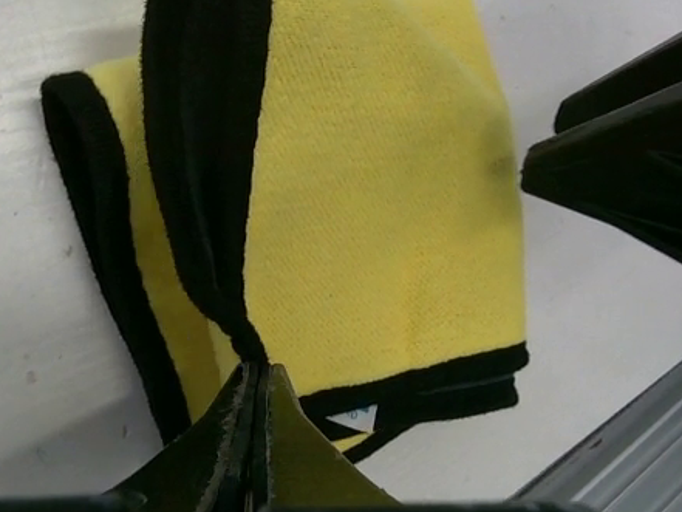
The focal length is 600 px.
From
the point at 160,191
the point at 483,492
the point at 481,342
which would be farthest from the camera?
the point at 483,492

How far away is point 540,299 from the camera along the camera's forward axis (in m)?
0.279

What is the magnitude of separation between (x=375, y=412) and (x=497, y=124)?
0.344 ft

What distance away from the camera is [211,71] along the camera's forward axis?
0.144m

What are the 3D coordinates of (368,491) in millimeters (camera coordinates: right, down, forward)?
(4, 30, 78)

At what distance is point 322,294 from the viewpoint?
0.595 feet

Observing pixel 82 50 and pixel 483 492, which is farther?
pixel 483 492

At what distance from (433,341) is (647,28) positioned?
0.742 feet

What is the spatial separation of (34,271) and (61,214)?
0.69 inches

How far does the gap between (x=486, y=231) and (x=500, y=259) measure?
0.040ft

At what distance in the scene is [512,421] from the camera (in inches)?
10.63

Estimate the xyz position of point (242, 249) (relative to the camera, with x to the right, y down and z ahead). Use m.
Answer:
(-0.025, -0.002, 0.153)

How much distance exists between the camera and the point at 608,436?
0.311 meters

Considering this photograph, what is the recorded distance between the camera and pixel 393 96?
0.178 meters

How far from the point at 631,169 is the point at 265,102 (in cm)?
9.5

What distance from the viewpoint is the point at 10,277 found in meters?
0.156

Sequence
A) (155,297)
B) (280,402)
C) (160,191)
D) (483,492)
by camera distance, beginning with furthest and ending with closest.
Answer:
(483,492), (155,297), (160,191), (280,402)

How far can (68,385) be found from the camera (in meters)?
0.165

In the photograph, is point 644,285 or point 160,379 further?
point 644,285

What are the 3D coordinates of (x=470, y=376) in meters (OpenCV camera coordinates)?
(0.045, 0.042, 0.214)

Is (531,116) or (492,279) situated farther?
(531,116)

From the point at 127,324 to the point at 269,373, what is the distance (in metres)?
0.059

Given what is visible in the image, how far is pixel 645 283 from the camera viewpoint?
32.6 centimetres
